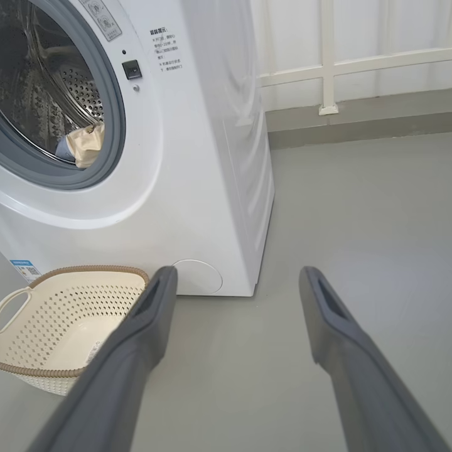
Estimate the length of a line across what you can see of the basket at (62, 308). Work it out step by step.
Physical size ≈ 23.6 cm
Endpoints: (13, 374), (95, 265)
Size in pixels = √((95 − 13)² + (374 − 265)²) = 136 px
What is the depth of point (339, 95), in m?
1.227
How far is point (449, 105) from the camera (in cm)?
102.3
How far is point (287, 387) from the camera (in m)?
0.479
